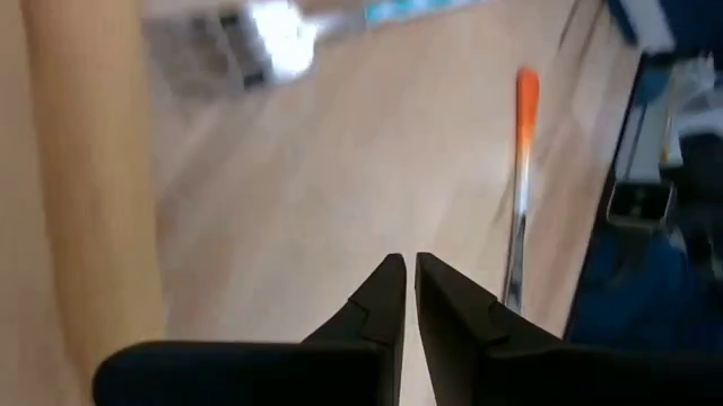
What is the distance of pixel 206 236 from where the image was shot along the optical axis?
130mm

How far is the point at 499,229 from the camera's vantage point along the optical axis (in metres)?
0.25

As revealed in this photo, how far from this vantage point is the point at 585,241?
33.6 cm

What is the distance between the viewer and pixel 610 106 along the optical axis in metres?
0.37

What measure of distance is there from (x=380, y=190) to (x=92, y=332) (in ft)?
0.41

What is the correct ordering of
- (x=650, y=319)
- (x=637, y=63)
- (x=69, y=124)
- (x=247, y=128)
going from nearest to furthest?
(x=69, y=124), (x=247, y=128), (x=650, y=319), (x=637, y=63)

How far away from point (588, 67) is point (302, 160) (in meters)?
0.32

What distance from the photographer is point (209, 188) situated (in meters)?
0.13

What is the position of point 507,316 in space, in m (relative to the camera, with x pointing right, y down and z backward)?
(0.026, 0.020, -0.065)

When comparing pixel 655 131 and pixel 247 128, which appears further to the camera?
pixel 655 131

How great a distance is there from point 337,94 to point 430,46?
0.244ft

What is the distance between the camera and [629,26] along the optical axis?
34.8cm

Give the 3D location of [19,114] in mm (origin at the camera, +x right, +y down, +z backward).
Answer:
(-94, -25, -99)

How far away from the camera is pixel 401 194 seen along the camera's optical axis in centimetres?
19.0

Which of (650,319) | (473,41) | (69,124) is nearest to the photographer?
(69,124)

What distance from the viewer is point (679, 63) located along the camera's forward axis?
0.38m

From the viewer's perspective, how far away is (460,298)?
0.07m

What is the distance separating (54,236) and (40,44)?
0.174 ft

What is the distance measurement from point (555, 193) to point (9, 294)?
0.32m

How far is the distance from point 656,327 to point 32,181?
40.9 centimetres

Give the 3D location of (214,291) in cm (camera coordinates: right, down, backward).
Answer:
(-5.4, 3.1, -13.1)

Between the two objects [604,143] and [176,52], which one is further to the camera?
[604,143]

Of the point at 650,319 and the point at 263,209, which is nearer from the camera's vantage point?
the point at 263,209
